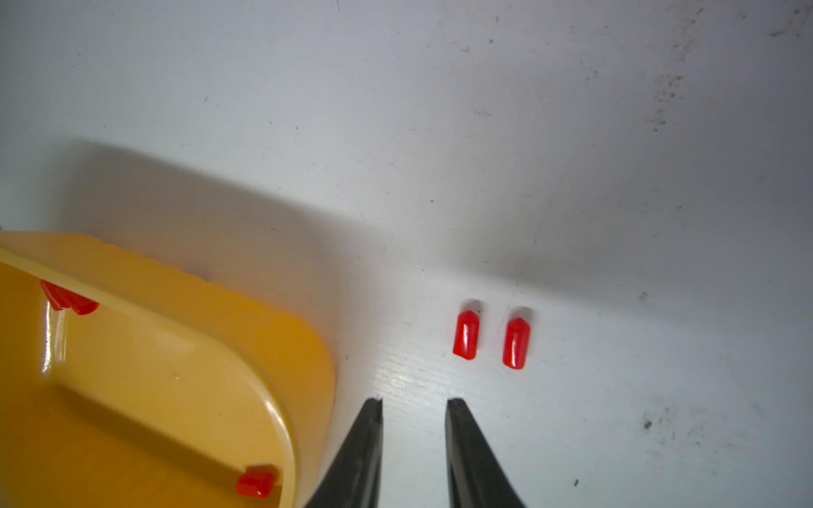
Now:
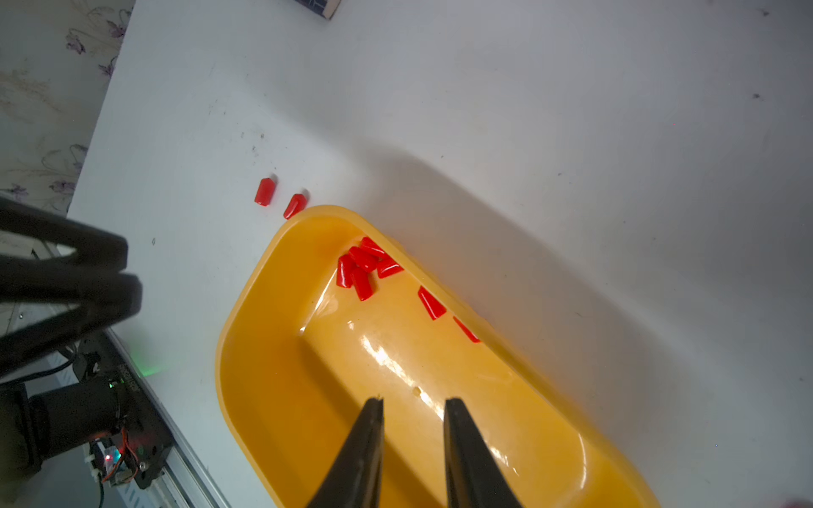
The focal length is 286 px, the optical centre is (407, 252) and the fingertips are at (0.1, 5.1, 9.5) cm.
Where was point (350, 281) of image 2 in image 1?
[63, 298]
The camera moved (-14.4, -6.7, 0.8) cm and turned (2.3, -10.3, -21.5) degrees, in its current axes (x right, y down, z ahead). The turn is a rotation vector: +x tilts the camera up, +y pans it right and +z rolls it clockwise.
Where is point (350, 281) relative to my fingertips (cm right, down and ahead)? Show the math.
Same point in image 1: (63, 298)
Lens distortion: small
Without the rotation = (63, 298) rotated by (-2.3, 10.3, 21.5) degrees = (171, 201)
Parallax in x = 171 - 350 = -179 px
Pixels from centre = 171 - 407 = -236 px
Depth = (focal length × move right - pixels from centre × move ahead) / parallax = (286 × (-14.4) - (-236) × 0.8) / (-179) = (-4118.4 - (-188.8)) / (-179) = -3929.6 / (-179) = 22.0 cm
Right of the camera = (x - centre x) × depth / focal length = (350 - 407) × 22.0 / 286 = -4.4 cm
Down from the camera = (y - centre y) × depth / focal length = (281 - 252) × 22.0 / 286 = 2.2 cm
Offset = (right, down, depth) - fingertips = (-4.4, 2.2, 22.0) - (0.1, 5.1, 9.5) = (-4.5, -2.9, 12.5) cm
If I closed now, would that point be between the fingertips? no
